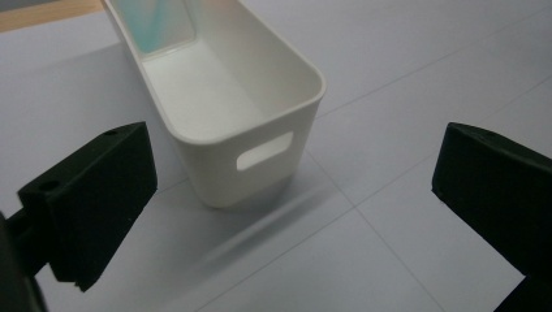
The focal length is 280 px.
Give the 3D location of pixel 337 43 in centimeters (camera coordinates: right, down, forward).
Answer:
(7.9, -14.4, 36.0)

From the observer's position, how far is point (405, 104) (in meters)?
0.30

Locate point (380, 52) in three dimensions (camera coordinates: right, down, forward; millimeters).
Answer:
(131, -130, 354)

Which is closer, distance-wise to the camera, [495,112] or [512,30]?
[495,112]

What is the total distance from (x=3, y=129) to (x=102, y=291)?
0.610 feet

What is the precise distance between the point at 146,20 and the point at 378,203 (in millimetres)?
306

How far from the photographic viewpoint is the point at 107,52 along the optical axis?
0.32 metres

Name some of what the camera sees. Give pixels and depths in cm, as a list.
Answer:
- long white bin (221,103): 28.4 cm

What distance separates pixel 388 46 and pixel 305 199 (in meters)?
0.25

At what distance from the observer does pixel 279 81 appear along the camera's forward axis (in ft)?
0.72

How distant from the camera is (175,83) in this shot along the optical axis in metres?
0.30

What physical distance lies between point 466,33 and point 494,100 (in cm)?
13.6

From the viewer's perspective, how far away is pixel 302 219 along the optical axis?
0.22 meters

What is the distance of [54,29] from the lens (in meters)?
0.34

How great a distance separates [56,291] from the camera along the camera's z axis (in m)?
0.18

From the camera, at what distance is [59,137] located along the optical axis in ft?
0.82

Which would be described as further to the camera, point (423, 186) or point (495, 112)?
point (495, 112)
